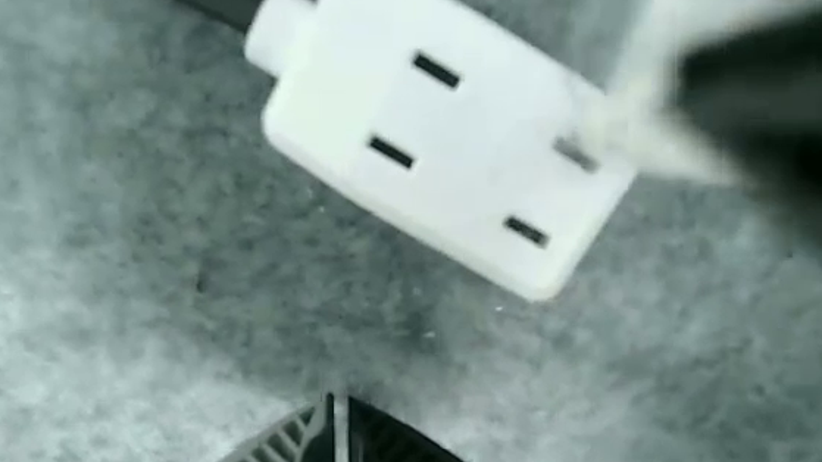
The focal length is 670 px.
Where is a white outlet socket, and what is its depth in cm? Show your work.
Pixel: (444, 131)
Endpoints: (259, 10), (604, 224)
Size in pixels = √((604 − 259)² + (224 − 10)²) = 406 px
Real size ≈ 5.3 cm
Distance from the camera = focal length × real size / size in pixels = 670 × 5.3 / 406 = 8.7 cm
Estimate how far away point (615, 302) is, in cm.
11.1
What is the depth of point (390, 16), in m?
0.08
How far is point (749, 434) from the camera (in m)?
0.12
